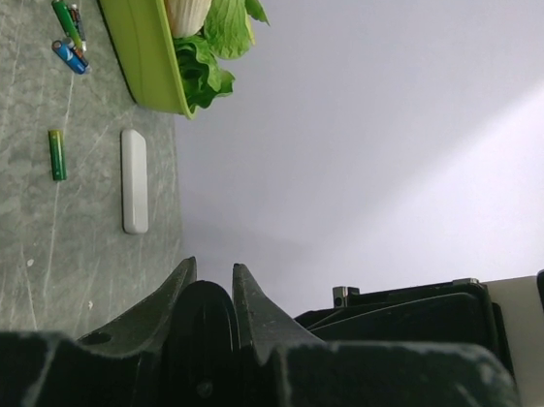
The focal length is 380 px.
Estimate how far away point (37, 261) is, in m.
0.300
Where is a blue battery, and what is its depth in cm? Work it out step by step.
Pixel: (62, 49)
Edges: (54, 41), (85, 72)
Span in pixels = sqrt((85 - 54)^2 + (72 - 41)^2) = 44 px
Physical span: about 4.1 cm
Depth = focal length * physical span / span in pixels = 380 * 4.1 / 44 = 35.4 cm
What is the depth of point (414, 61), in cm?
75.2
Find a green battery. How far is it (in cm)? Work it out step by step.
Pixel: (55, 135)
Edges: (55, 130), (60, 180)
Span in pixels = sqrt((60 - 55)^2 + (180 - 130)^2) = 50 px
Physical span: about 4.3 cm
Depth = focal length * physical span / span in pixels = 380 * 4.3 / 50 = 32.7 cm
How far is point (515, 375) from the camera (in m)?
0.177
